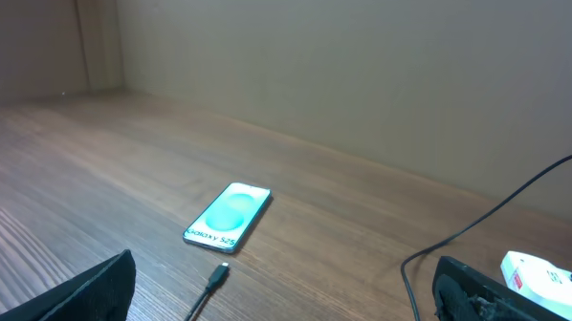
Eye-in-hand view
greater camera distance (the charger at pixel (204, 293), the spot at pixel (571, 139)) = spot at pixel (571, 139)
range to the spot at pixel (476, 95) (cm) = 50.8
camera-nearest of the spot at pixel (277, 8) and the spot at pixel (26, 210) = spot at pixel (26, 210)
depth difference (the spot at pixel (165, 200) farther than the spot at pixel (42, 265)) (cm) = 12.5
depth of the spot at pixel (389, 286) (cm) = 34.0
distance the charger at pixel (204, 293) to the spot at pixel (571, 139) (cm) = 56.0
